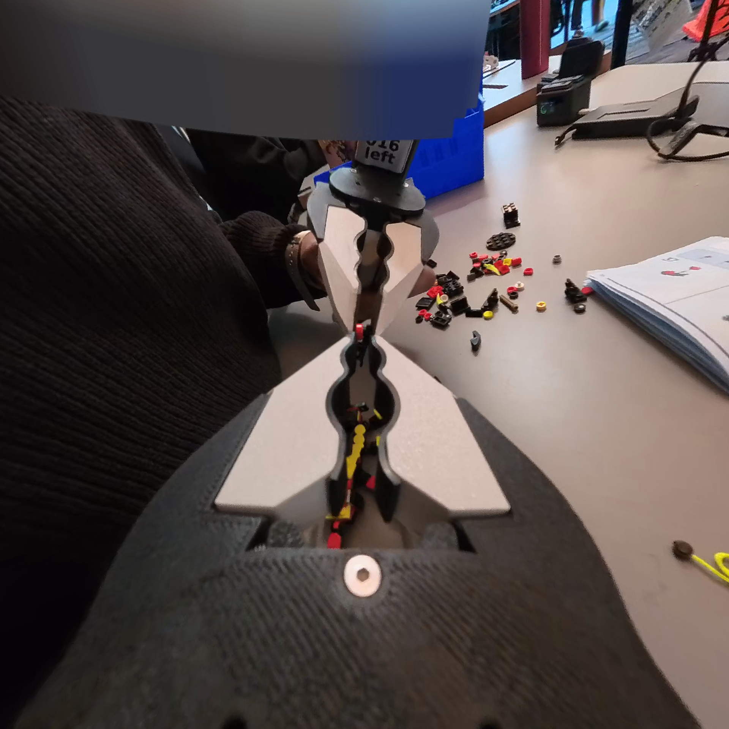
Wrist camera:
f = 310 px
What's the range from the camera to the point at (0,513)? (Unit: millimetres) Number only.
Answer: 115
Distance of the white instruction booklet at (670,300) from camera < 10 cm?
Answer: No
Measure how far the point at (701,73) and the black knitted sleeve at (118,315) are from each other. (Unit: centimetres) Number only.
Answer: 83.0
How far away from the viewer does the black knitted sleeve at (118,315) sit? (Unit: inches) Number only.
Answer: 6.8
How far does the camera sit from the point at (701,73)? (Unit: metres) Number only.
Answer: 0.467
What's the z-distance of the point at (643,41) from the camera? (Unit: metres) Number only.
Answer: 2.665
